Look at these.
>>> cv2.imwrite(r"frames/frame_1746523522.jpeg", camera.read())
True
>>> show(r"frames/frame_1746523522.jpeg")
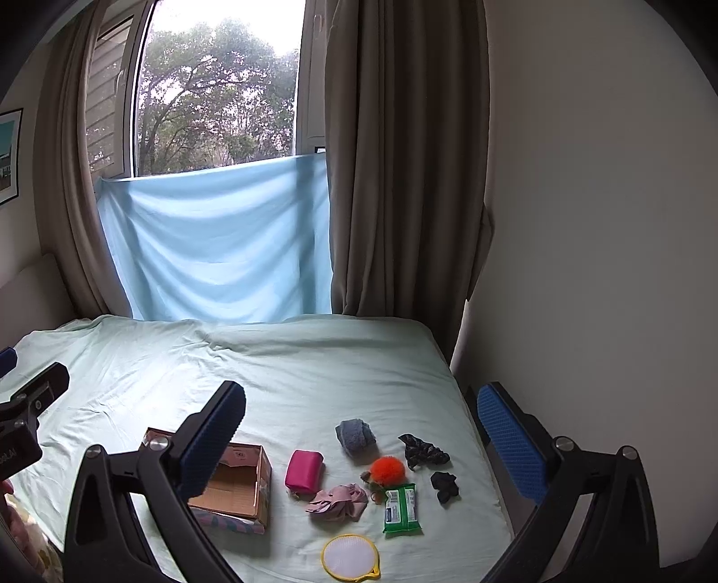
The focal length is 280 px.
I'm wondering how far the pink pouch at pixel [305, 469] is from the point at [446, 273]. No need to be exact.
The vector from the point at [446, 273] to the pink pouch at pixel [305, 469] has a length of 83 centimeters.
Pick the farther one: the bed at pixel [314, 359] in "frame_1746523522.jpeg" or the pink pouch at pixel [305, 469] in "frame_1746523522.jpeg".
For the bed at pixel [314, 359] in "frame_1746523522.jpeg" versus the pink pouch at pixel [305, 469] in "frame_1746523522.jpeg", the deeper object is the bed.
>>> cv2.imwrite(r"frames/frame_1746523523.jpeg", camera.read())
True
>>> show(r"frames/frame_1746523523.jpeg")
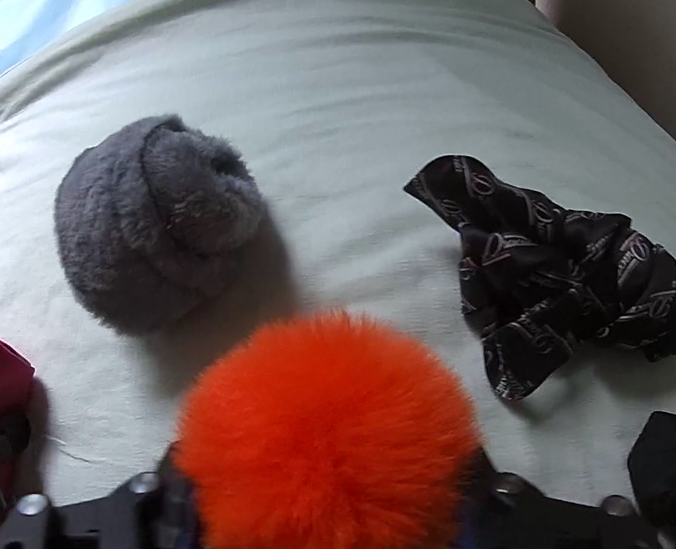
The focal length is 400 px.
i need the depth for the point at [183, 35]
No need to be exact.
Measured from the camera, the point at [183, 35] is 34 centimeters away.
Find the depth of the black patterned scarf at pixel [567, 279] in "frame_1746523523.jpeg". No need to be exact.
Measured from the camera, the black patterned scarf at pixel [567, 279] in "frame_1746523523.jpeg" is 11 centimeters away.
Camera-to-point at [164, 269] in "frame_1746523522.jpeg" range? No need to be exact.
Judging by eye, the point at [164, 269] in "frame_1746523522.jpeg" is 109 centimeters from the camera.
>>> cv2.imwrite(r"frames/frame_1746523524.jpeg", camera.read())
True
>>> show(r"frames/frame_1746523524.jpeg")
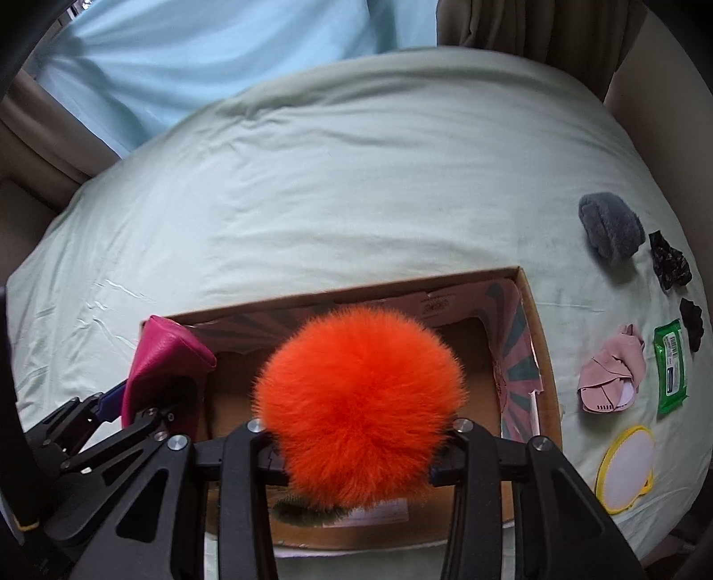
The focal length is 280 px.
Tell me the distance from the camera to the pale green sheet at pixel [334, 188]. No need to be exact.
The pale green sheet at pixel [334, 188] is at a depth of 32 centimeters.
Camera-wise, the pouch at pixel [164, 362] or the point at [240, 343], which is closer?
When the pouch at pixel [164, 362] and the point at [240, 343] are compared by distance to the camera, the closer is the pouch at pixel [164, 362].
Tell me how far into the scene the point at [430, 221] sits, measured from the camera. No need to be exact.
The camera's distance to the point at [430, 221] comes out to 28 centimeters.
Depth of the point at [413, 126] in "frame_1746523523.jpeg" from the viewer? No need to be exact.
The distance from the camera to the point at [413, 126] in "frame_1746523523.jpeg" is 21 centimeters.
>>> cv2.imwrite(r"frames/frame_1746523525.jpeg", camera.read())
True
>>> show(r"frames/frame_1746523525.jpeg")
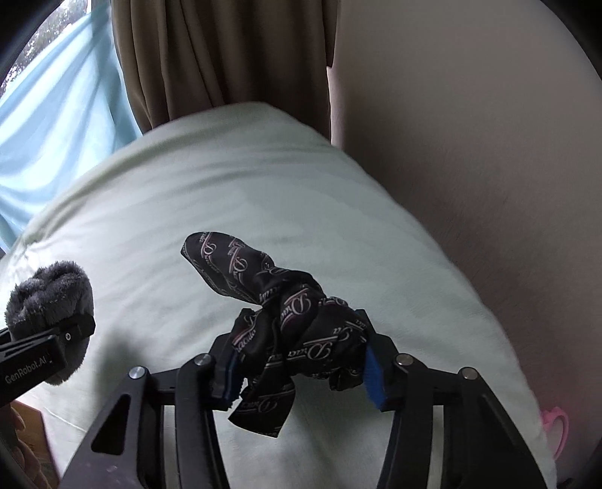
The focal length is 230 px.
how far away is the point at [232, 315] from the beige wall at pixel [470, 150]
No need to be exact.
The vector from the beige wall at pixel [470, 150] to the point at [232, 315] has a length of 37 centimeters.
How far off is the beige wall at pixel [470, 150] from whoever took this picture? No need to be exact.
The distance from the camera to the beige wall at pixel [470, 150] is 25 centimeters.
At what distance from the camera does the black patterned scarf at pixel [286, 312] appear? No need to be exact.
The black patterned scarf at pixel [286, 312] lies at roughly 10 centimeters from the camera.
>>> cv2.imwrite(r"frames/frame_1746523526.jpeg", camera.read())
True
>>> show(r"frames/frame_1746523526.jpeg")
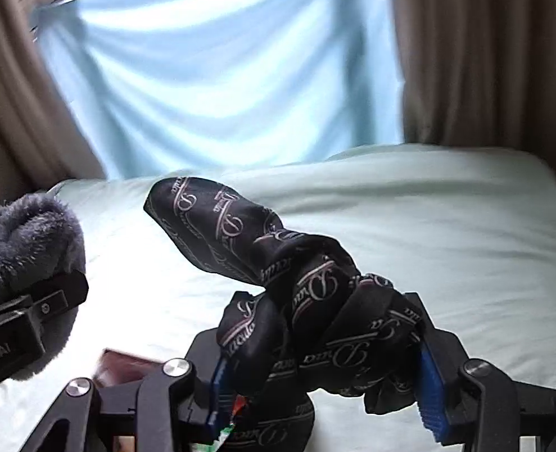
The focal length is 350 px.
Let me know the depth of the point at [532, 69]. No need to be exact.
The camera sees the point at [532, 69] at a depth of 59 centimeters.
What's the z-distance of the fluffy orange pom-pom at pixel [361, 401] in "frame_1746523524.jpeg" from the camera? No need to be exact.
From where the picture was taken, the fluffy orange pom-pom at pixel [361, 401] in "frame_1746523524.jpeg" is about 8 centimeters away.
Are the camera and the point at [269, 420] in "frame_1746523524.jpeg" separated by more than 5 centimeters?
yes
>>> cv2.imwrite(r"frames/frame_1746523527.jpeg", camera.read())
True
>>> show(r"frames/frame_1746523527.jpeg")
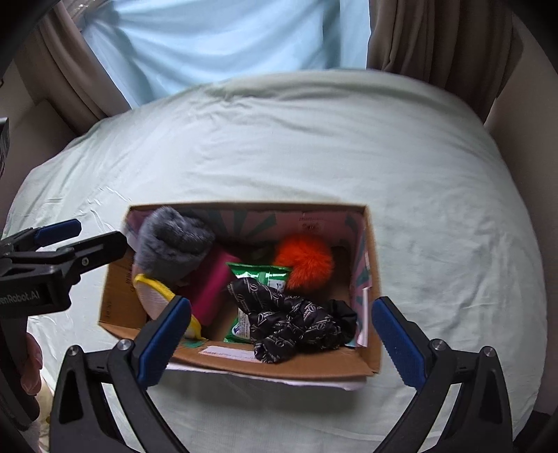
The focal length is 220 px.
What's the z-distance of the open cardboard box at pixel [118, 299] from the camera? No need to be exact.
The open cardboard box at pixel [118, 299] has a depth from the camera of 22 centimeters.
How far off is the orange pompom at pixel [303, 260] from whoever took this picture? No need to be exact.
Measured from the camera, the orange pompom at pixel [303, 260] is 23 centimeters away.
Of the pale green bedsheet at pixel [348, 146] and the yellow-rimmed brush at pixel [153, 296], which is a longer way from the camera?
Of the pair the pale green bedsheet at pixel [348, 146] and the yellow-rimmed brush at pixel [153, 296], the one farther out is the pale green bedsheet.
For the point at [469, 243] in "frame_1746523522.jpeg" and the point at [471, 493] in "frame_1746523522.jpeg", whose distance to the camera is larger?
Ranking the point at [469, 243] in "frame_1746523522.jpeg" and the point at [471, 493] in "frame_1746523522.jpeg" by depth, the farther comes out as the point at [469, 243] in "frame_1746523522.jpeg".
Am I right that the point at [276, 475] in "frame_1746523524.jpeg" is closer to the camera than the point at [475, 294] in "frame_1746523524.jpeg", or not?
yes
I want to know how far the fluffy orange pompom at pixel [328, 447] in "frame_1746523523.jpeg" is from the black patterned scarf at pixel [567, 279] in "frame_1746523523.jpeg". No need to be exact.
The 3D distance between the fluffy orange pompom at pixel [328, 447] in "frame_1746523523.jpeg" and the black patterned scarf at pixel [567, 279] in "frame_1746523523.jpeg" comes to 9 centimeters.
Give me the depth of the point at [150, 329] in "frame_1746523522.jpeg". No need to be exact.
Measured from the camera, the point at [150, 329] in "frame_1746523522.jpeg" is 93 centimeters away.
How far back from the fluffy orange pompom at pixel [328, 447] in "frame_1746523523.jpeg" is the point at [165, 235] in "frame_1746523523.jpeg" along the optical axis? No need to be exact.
Compared with the fluffy orange pompom at pixel [328, 447] in "frame_1746523523.jpeg", the point at [165, 235] in "frame_1746523523.jpeg" is farther from the lens by 4 centimeters.
